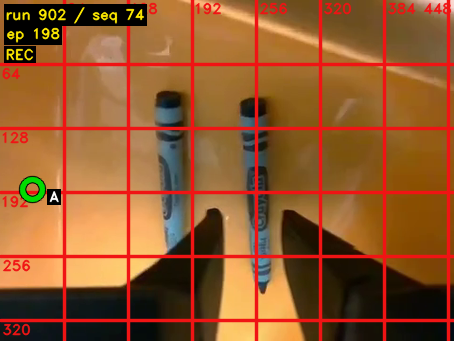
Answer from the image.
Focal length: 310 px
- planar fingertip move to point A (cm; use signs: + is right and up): -8.2, 1.0
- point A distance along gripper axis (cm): 0.6
